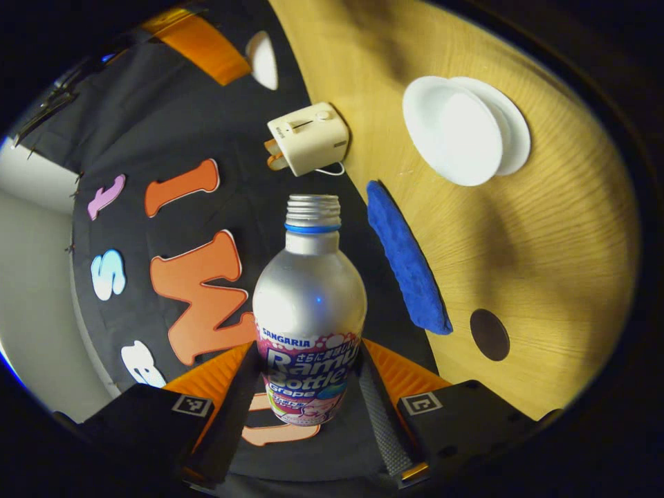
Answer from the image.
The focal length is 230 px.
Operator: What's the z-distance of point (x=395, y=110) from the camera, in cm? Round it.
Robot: 24 centimeters
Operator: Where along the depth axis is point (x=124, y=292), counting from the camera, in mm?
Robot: 497 millimeters
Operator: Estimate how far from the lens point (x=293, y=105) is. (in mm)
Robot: 549 millimeters
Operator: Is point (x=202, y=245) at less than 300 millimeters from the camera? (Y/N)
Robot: N
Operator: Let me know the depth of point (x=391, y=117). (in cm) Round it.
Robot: 26 centimeters
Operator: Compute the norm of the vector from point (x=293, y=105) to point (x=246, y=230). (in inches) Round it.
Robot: 18 inches
